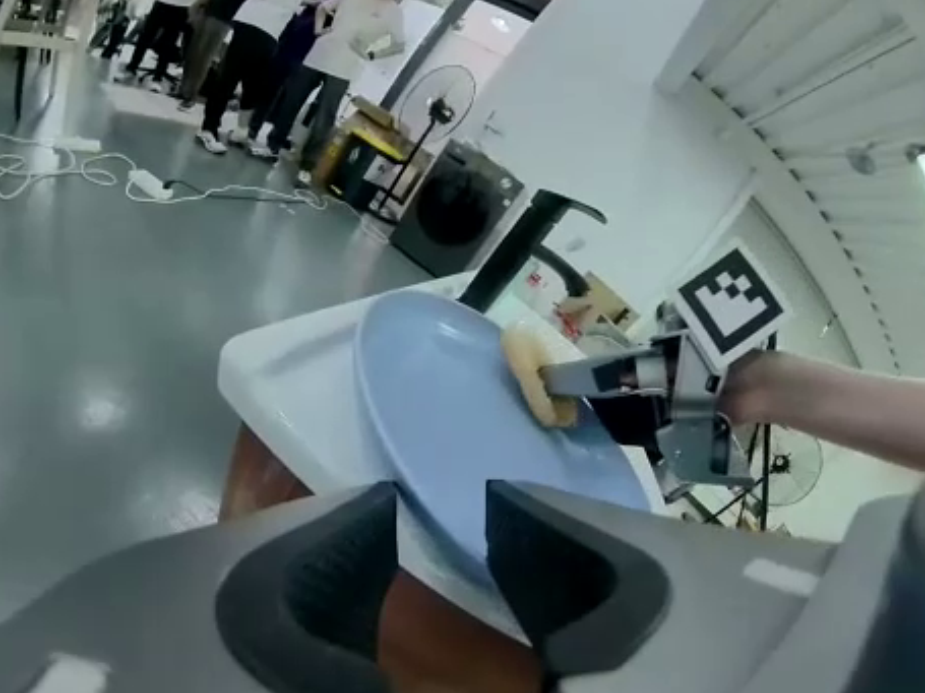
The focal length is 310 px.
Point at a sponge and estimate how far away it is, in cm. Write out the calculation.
Location: (527, 354)
Edge pixels: (509, 327), (565, 427)
Apparent size = sqrt((565 - 509)**2 + (427 - 327)**2) = 115 px
True size ~ 9.7 cm
Distance = focal length * true size / apparent size = 310 * 9.7 / 115 = 26.1 cm
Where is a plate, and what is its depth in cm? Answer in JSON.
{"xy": [456, 427], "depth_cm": 15.1}
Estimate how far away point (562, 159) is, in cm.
219.5
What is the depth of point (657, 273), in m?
2.215
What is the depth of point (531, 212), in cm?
33.2
